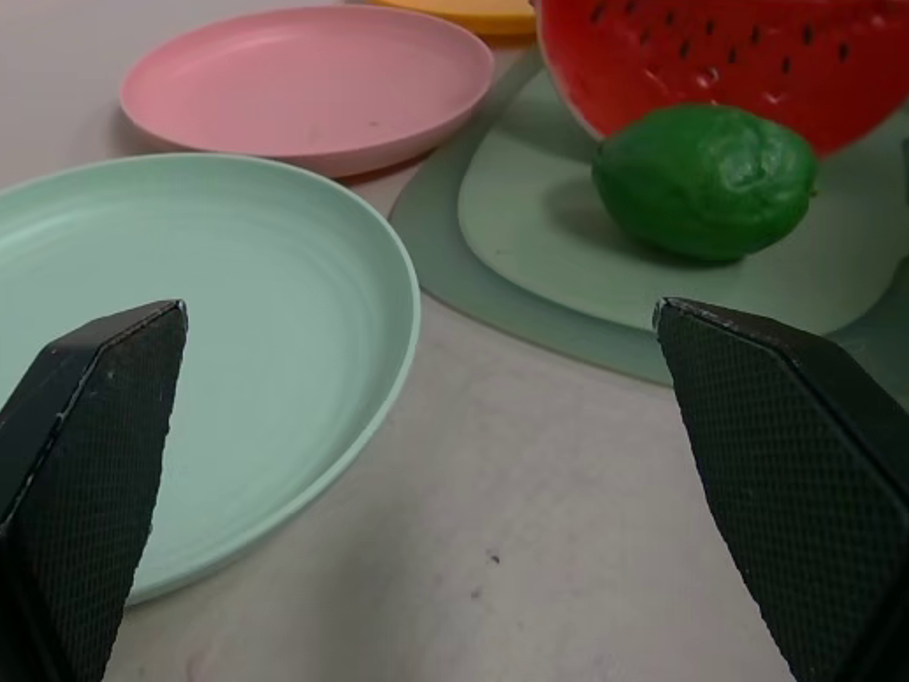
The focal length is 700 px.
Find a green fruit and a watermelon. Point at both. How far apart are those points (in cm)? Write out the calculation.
Green fruit: at (704, 181), depth ≈ 21.7 cm
Watermelon: at (813, 57), depth ≈ 25.9 cm
Gap across the image ≈ 8.2 cm
Depth gap = 25.9 - 21.7 = 4.2 cm
Distance = sqrt(gap across the image^2 + depth gap^2) = sqrt(8.2^2 + 4.2^2) = 9.2 cm
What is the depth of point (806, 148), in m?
0.22
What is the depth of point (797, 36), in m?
0.26
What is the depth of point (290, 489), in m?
0.17
